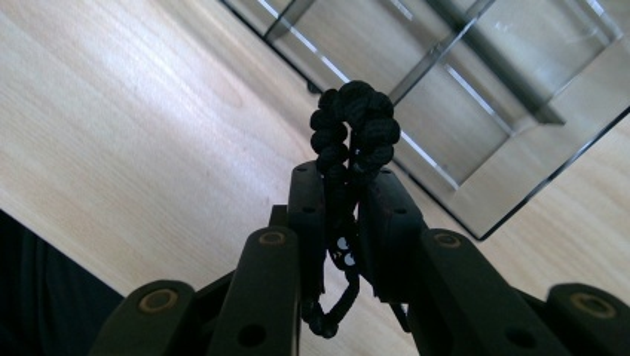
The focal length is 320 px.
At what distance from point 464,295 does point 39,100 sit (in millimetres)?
208

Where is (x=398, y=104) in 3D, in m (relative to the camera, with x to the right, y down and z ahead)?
(0.042, -0.037, 0.162)

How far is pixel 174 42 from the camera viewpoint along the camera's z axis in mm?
157

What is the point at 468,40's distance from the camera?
0.501ft

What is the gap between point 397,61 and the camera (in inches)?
6.16

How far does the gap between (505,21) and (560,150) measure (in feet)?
0.235

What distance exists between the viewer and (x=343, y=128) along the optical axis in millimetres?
91

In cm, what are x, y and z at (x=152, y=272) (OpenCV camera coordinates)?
(-9.4, 5.5, 18.6)

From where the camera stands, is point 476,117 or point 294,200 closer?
point 294,200

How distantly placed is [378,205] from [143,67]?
0.143 m

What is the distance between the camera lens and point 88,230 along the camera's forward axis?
0.594ft

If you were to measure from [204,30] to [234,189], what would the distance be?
8.0 centimetres

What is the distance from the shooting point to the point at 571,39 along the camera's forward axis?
15.1 cm

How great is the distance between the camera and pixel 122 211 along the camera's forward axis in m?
0.178

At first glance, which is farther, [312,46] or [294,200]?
[312,46]

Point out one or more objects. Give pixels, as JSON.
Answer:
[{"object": "clear divided box", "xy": [476, 89]}, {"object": "black braided cord", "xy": [354, 123]}]

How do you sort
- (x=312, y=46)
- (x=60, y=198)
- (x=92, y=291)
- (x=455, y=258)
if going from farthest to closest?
(x=92, y=291), (x=60, y=198), (x=312, y=46), (x=455, y=258)

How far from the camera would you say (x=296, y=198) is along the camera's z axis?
8.2cm
